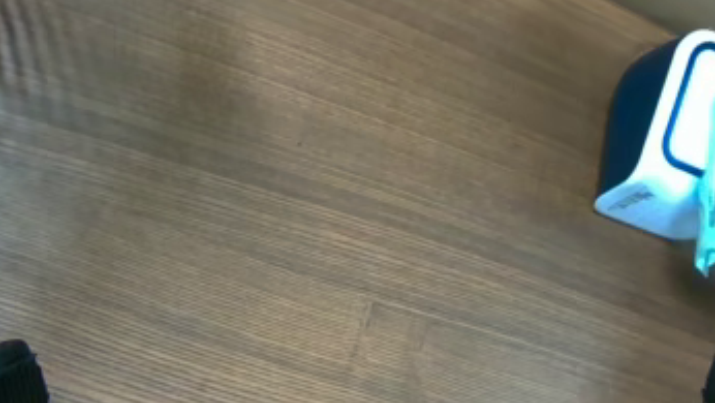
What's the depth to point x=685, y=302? It's 475 mm away.
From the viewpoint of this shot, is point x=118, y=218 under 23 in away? Yes
